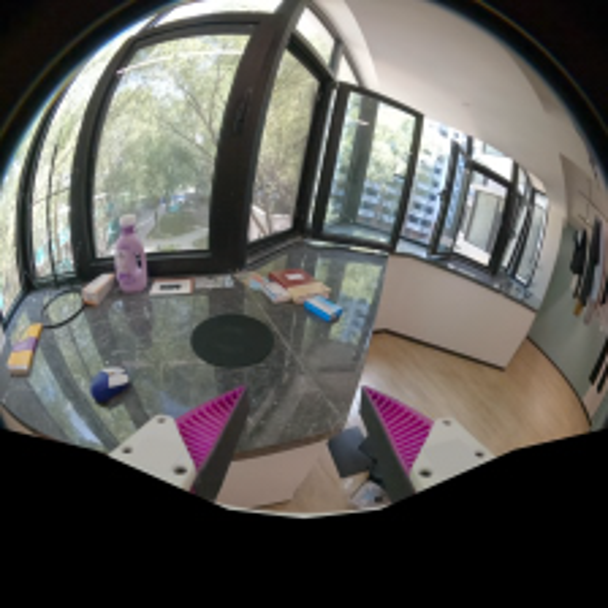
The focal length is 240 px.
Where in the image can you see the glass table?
(164, 367)

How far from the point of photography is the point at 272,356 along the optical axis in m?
0.567

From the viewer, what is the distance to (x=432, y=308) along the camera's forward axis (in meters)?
2.066

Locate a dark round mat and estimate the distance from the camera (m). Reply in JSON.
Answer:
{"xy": [234, 337], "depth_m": 0.603}

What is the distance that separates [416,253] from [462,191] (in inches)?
38.24

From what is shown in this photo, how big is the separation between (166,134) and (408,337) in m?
2.590

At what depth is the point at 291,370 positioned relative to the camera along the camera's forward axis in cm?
53.8

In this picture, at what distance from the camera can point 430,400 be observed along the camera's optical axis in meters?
1.629

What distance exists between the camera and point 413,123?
1184 mm

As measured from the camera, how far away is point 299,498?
35.27 inches

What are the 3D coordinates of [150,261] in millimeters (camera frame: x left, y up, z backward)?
(589, 158, -761)

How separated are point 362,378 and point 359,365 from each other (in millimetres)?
1312

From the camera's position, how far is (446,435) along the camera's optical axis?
7.7 cm

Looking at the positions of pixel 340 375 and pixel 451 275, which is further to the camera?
pixel 451 275

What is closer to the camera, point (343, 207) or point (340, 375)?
point (340, 375)

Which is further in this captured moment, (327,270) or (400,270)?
(400,270)

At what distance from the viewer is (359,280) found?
1.096 metres

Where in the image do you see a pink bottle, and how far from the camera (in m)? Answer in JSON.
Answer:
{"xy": [128, 259], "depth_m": 0.628}

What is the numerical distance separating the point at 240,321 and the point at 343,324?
0.318 metres

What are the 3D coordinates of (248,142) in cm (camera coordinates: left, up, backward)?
(19.7, 56.4, -67.7)
